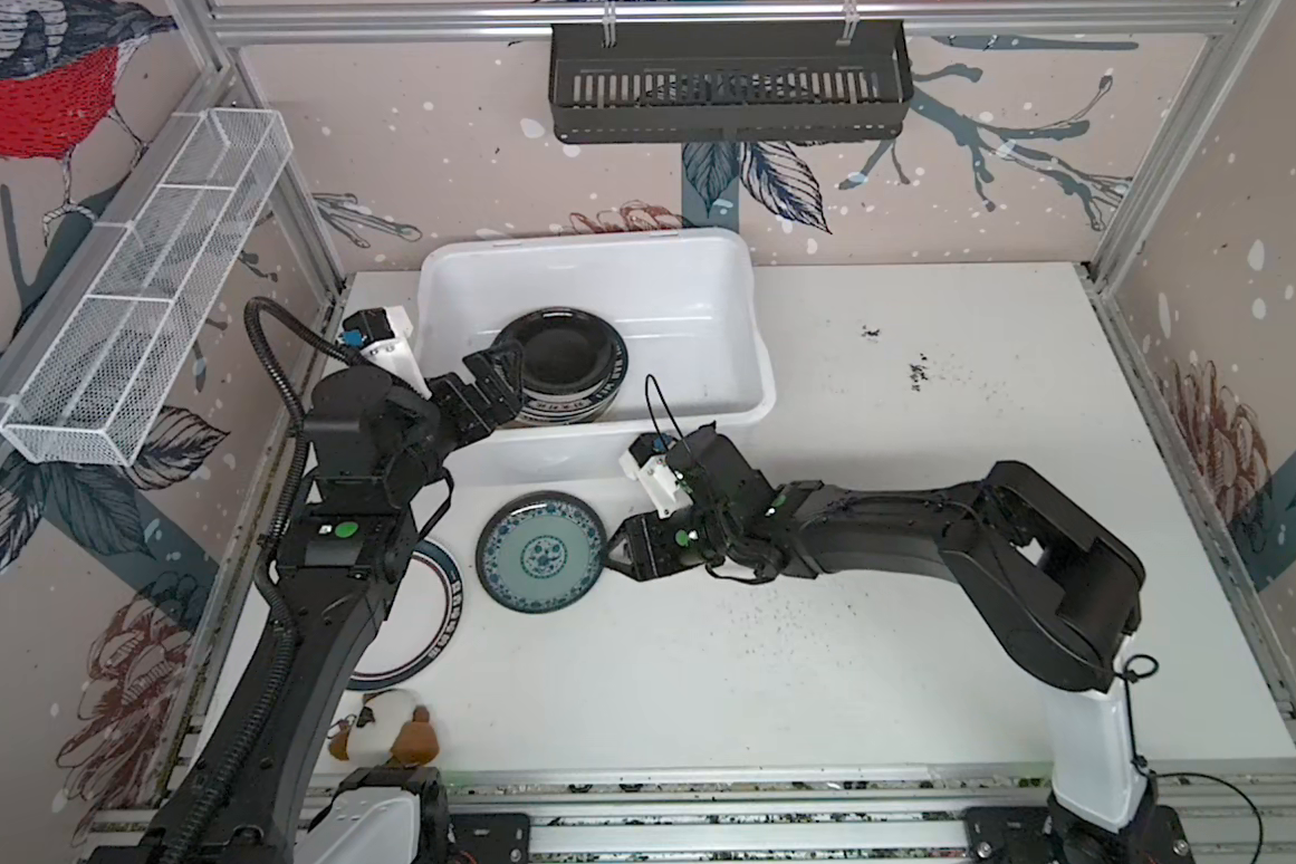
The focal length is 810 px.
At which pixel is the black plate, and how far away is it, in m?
(577, 342), 1.114 m
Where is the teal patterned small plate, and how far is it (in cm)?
(540, 550), 95.1 cm
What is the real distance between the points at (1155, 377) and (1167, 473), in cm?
19.8
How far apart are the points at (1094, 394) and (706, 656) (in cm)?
64.3
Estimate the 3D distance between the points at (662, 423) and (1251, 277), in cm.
71.5
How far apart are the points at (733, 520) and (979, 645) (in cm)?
33.4
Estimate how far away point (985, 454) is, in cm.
104.4
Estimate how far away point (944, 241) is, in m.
1.251
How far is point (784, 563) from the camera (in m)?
0.710
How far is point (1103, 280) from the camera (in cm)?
128.0
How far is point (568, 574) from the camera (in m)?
0.931
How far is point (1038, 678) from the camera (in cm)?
54.7
